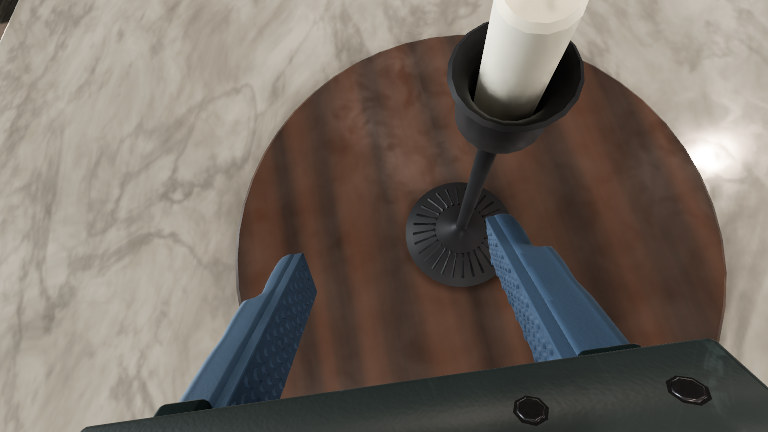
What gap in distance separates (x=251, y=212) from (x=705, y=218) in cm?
38.3

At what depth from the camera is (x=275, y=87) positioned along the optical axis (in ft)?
1.372

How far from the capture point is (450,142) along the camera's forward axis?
34.2 centimetres

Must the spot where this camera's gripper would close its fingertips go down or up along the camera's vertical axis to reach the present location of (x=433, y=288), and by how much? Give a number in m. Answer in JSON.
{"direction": "down", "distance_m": 0.044}

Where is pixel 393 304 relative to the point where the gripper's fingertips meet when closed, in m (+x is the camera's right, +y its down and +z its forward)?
(0.003, 0.057, 0.160)

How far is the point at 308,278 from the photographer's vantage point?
15.2cm

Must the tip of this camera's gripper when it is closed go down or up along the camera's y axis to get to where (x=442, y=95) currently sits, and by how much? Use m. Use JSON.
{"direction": "up", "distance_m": 0.130}

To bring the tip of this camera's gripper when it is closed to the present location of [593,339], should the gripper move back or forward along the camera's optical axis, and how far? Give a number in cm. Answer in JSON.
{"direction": "back", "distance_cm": 7.4}

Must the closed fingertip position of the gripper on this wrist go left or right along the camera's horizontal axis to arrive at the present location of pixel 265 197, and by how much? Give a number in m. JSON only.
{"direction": "left", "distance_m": 0.116}

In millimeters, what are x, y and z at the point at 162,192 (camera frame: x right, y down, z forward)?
(-237, -25, 402)

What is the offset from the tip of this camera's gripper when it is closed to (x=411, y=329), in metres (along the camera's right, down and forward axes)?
(0.017, 0.076, 0.153)

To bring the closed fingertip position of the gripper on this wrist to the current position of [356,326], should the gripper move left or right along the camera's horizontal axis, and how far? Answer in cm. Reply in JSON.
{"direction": "left", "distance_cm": 2.8}

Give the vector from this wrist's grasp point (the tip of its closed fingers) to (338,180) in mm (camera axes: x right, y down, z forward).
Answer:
(-47, -49, 194)

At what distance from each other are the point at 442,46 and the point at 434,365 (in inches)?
11.58

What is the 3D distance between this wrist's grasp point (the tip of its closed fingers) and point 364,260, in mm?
175

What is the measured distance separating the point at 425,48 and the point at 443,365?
293mm

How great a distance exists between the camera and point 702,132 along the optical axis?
34.9 cm

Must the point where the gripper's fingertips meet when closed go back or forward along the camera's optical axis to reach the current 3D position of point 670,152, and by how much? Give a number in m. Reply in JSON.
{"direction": "forward", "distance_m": 0.164}

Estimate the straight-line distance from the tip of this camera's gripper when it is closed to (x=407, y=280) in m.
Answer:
0.169

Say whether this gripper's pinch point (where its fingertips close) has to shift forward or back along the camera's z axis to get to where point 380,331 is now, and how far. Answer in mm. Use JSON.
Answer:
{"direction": "forward", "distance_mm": 156}
